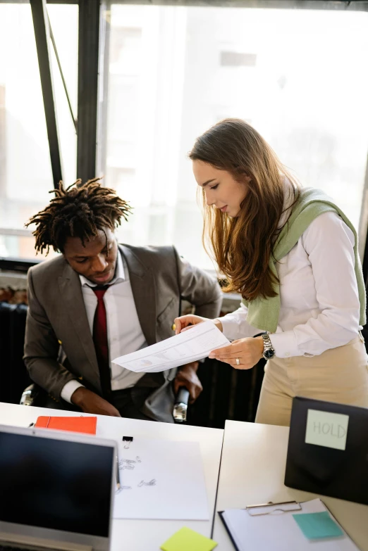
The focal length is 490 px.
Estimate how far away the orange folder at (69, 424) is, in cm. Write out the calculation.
Edge pixels: (35, 422), (96, 426)
Physical span ≈ 16.9 cm
Apparent span = √((96 - 35)² + (426 - 422)²) = 61 px
Distance from the camera = focal length · physical span / apparent span = 490 · 16.9 / 61 = 135.8 cm
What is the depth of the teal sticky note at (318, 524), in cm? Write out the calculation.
Edge pixels: (292, 515), (343, 535)
Physical span ≈ 11.5 cm
Apparent span = √((343 - 292)² + (535 - 515)²) = 55 px
Distance from the camera = focal length · physical span / apparent span = 490 · 11.5 / 55 = 102.5 cm
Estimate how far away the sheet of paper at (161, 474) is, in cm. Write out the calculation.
Edge pixels: (115, 494), (206, 494)
Physical span ≈ 21.7 cm
Apparent span = 206 - 115 = 91 px
Distance from the camera = focal length · physical span / apparent span = 490 · 21.7 / 91 = 116.8 cm
